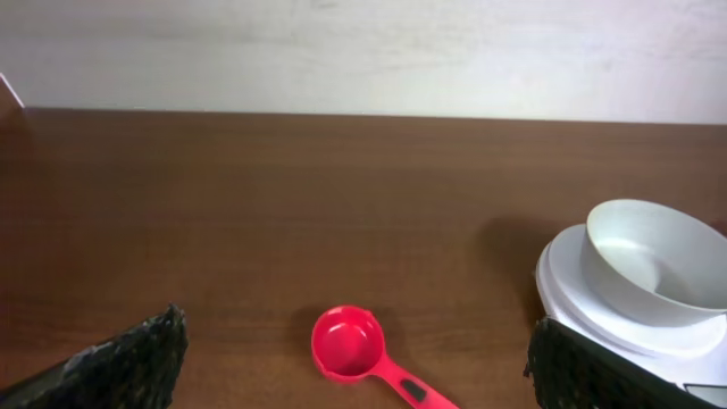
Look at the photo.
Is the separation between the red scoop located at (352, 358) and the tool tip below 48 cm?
yes
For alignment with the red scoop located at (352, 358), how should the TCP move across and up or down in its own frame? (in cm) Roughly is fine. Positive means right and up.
(-1, -18)
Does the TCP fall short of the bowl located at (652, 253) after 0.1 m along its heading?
yes
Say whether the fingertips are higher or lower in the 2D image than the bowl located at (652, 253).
lower
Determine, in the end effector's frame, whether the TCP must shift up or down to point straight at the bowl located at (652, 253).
down
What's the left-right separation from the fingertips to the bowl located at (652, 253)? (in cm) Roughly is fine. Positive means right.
+28
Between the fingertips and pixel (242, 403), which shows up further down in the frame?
pixel (242, 403)
